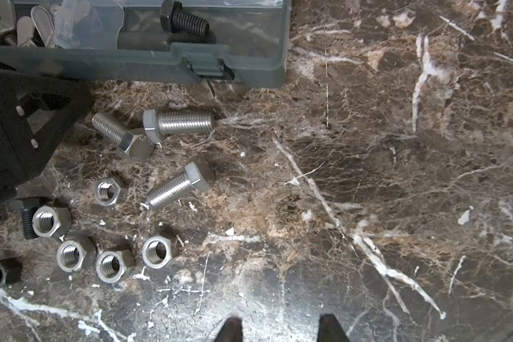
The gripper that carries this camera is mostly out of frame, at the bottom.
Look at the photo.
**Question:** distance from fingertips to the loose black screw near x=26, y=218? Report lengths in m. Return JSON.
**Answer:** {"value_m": 0.240}

